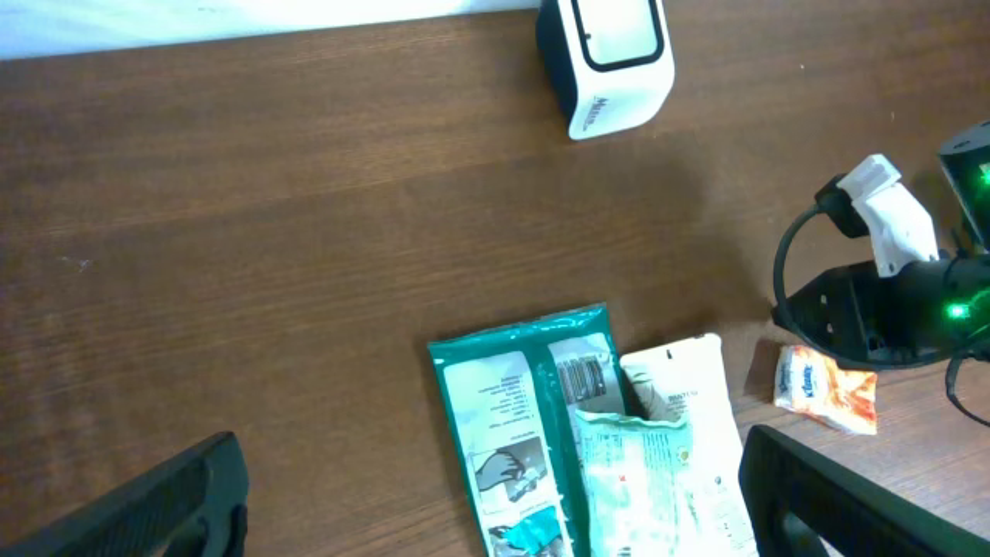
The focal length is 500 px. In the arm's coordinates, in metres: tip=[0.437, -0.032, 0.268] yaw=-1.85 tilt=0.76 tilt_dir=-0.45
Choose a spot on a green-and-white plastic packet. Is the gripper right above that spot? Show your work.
Green-and-white plastic packet: at (523, 372)
Spot straight below the gripper: (431, 435)
Error right in the picture ≈ 0.063 m
Error up in the picture ≈ 0.045 m
Picture right, in the arm's axes = (cos(yaw), sin(yaw)) = (cos(-1.85), sin(-1.85)) = (-0.276, -0.961)
Picture up, in the arm's axes = (-sin(yaw), cos(yaw)) = (0.961, -0.276)
Move = error right × picture right + error up × picture up = 0.063 × (-0.276, -0.961) + 0.045 × (0.961, -0.276) = (0.026, -0.073) m
Goal = tip + move = (0.437, -0.032) + (0.026, -0.073) = (0.463, -0.105) m
Distance to move = √(0.026² + (-0.073)²) = 0.077 m
Lined up (within 0.02 m)? 0.077 ≥ 0.02, so no
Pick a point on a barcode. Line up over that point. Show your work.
Barcode: at (579, 372)
Spot straight below the gripper: (431, 435)
Error right in the picture ≈ 0.106 m
Error up in the picture ≈ 0.046 m
Picture right, in the arm's axes = (cos(yaw), sin(yaw)) = (cos(-1.85), sin(-1.85)) = (-0.276, -0.961)
Picture up, in the arm's axes = (-sin(yaw), cos(yaw)) = (0.961, -0.276)
Move = error right × picture right + error up × picture up = 0.106 × (-0.276, -0.961) + 0.046 × (0.961, -0.276) = (0.015, -0.115) m
Goal = tip + move = (0.437, -0.032) + (0.015, -0.115) = (0.452, -0.147) m
Distance to move = √(0.015² + (-0.115)²) = 0.116 m
Lined up before moving (within 0.02 m)? 0.116 ≥ 0.02, so no
